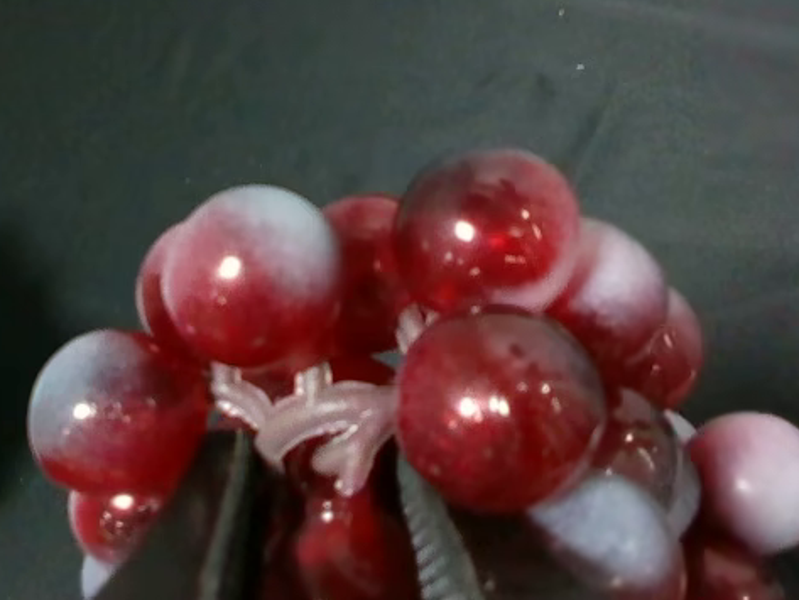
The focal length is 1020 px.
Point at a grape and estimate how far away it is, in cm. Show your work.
Pixel: (475, 398)
Opposite edges: (501, 315), (501, 512)
Size in pixels = 512 - 315 = 197 px
Actual size ≈ 1.8 cm
Depth = focal length · actual size / size in pixels = 1020 · 1.8 / 197 = 9.3 cm
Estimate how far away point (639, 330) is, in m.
0.114
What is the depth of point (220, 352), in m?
0.106
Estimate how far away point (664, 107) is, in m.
0.407
